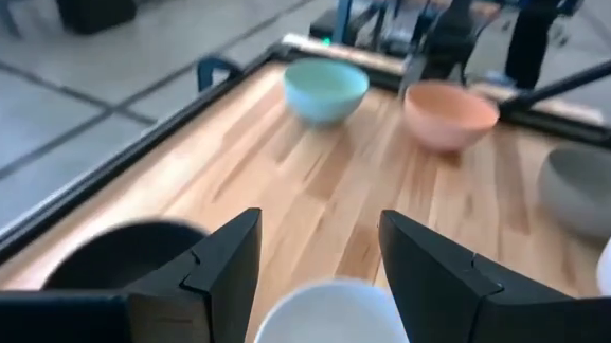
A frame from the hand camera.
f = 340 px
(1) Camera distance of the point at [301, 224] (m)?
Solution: 0.44 metres
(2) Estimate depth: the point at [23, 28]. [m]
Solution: 2.90 metres
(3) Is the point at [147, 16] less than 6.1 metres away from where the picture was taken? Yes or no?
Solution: yes
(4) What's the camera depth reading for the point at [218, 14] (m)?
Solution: 3.63 metres
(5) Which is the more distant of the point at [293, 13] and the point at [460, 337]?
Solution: the point at [293, 13]
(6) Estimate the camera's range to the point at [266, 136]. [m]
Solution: 0.58 metres
